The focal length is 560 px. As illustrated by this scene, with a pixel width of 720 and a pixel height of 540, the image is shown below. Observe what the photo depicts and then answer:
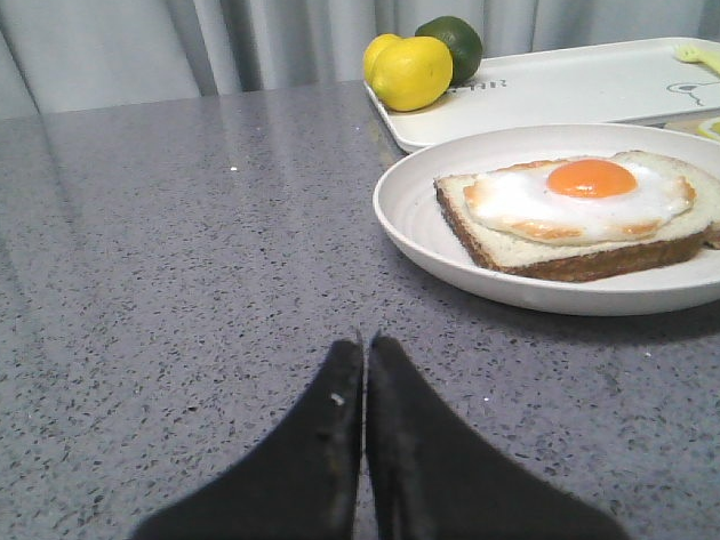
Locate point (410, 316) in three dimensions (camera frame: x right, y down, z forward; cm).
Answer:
(2.2, 2.0, 24.3)

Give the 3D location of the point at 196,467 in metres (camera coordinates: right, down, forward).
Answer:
(-0.053, 0.064, 0.185)

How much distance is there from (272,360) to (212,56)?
54.4cm

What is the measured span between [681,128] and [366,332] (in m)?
0.277

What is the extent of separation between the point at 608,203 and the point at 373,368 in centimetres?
20.0

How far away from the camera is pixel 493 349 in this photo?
0.220 meters

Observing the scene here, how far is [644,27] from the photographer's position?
0.708 metres

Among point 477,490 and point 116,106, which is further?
point 116,106

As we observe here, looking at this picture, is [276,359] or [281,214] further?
[281,214]

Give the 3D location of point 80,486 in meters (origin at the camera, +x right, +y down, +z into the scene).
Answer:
(-0.089, 0.069, 0.184)

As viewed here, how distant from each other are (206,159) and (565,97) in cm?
33.0

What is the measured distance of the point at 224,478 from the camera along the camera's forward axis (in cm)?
6.9

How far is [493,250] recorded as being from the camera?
250 millimetres

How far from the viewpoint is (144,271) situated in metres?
0.305

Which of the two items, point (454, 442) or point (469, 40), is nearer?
point (454, 442)

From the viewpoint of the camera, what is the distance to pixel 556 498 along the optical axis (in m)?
0.065

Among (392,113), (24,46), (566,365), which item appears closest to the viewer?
(566,365)

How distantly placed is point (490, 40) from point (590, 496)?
2.098 feet

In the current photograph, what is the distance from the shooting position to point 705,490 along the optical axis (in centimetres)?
16.0

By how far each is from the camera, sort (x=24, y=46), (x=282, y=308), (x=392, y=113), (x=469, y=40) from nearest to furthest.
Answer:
(x=282, y=308), (x=392, y=113), (x=469, y=40), (x=24, y=46)

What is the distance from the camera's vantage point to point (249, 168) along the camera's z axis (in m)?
0.434

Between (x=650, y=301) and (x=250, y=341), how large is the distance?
0.511 feet

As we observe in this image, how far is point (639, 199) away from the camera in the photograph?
265 mm
